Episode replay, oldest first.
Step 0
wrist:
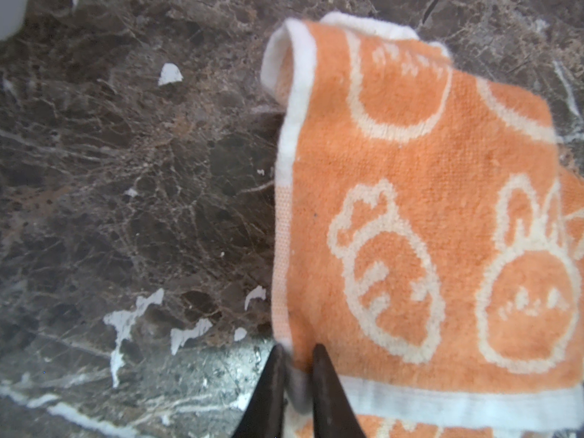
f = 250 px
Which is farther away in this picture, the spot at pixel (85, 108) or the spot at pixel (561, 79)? spot at pixel (561, 79)
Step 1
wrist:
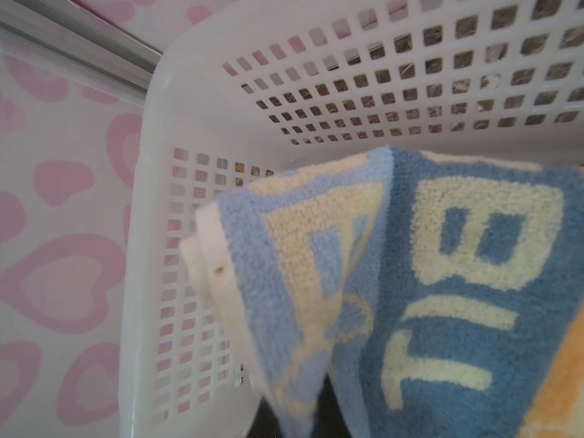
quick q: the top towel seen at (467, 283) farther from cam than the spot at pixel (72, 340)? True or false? false
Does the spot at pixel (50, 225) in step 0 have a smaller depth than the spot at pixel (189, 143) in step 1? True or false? true
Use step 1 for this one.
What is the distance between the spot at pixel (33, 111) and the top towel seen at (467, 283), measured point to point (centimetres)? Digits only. 28.2
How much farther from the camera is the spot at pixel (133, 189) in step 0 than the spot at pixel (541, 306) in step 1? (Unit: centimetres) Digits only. 3.5
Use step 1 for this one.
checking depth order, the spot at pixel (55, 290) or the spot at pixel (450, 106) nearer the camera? spot at pixel (450, 106)
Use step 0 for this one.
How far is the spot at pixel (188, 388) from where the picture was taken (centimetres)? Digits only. 11.8
